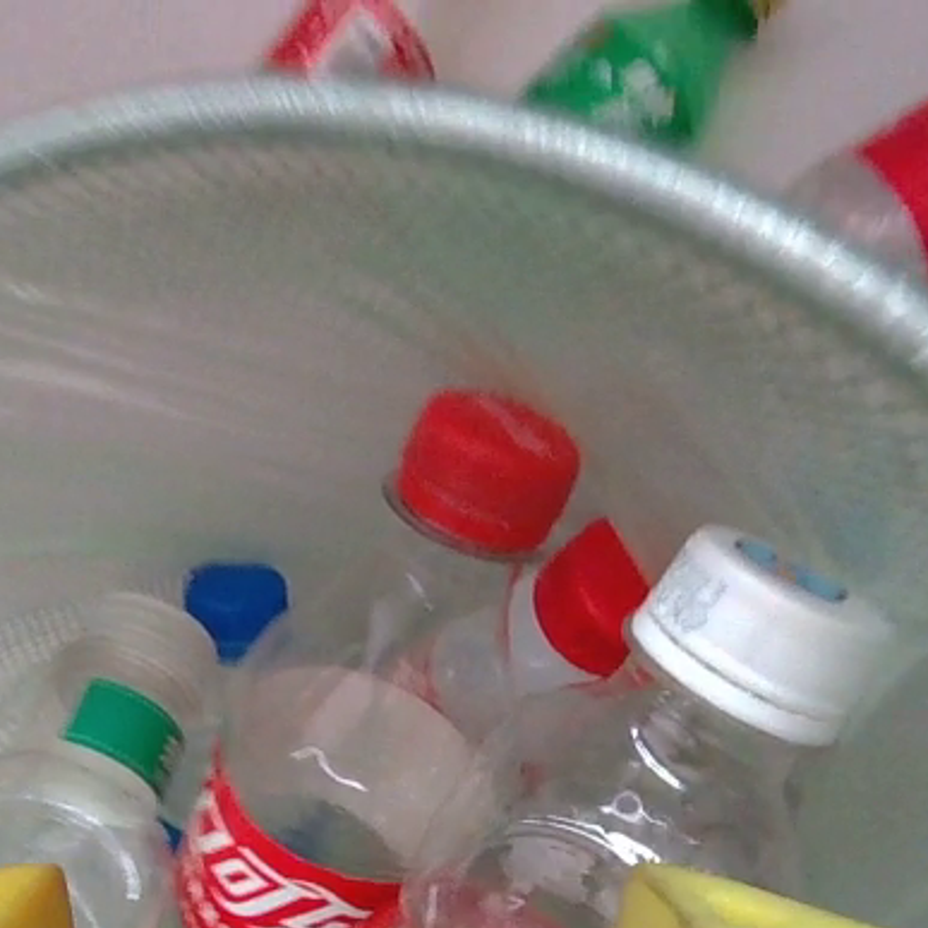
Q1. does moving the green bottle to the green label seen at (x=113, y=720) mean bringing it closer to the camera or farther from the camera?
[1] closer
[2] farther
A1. [1]

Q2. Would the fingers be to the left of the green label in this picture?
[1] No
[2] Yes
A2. [1]

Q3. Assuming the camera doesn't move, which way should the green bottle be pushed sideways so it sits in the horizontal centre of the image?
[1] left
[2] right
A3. [1]

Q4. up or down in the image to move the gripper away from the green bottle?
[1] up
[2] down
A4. [2]

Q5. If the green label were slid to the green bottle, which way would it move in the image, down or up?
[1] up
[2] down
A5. [1]

